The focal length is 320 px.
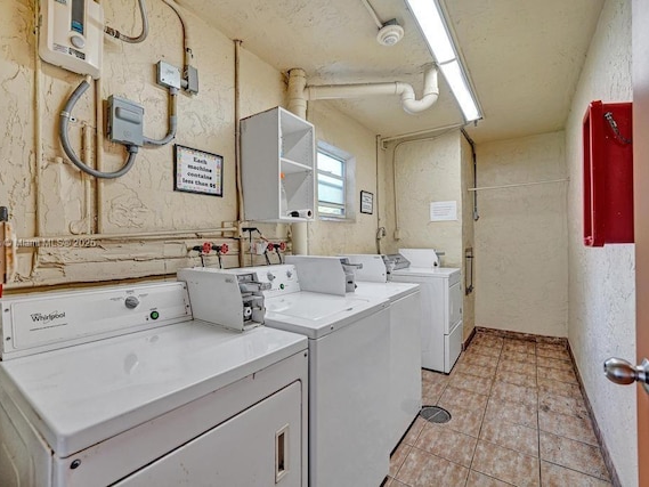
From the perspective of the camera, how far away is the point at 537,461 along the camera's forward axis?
1858 millimetres

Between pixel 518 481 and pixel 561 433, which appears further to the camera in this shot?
pixel 561 433

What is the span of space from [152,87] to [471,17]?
187 centimetres

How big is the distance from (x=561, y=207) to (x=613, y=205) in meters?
3.55

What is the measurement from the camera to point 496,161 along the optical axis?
425cm

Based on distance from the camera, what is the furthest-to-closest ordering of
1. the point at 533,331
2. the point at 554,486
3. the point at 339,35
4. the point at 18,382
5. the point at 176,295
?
the point at 533,331
the point at 339,35
the point at 554,486
the point at 176,295
the point at 18,382

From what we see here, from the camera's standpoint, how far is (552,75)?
2622 millimetres

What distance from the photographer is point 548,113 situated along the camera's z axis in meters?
3.37

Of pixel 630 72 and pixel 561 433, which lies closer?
pixel 630 72

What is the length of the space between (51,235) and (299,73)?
1952 mm

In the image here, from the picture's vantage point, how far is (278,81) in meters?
2.43

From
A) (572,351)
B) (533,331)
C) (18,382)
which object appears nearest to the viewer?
(18,382)

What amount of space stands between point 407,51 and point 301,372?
2.20 metres

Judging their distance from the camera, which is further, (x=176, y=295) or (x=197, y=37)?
(x=197, y=37)

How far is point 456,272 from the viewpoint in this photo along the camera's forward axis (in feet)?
10.9

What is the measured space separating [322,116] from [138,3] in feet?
5.44

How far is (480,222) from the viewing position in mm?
4377

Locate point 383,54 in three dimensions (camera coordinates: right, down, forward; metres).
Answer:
(0.41, -1.33, 2.24)

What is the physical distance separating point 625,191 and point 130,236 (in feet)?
6.08

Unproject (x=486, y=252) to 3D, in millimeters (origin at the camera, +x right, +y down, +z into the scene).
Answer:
(2162, 123, 4344)

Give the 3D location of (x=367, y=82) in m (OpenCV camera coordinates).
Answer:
(0.34, -1.30, 2.58)

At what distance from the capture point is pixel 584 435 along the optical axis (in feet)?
6.87

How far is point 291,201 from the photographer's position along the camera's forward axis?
2320mm
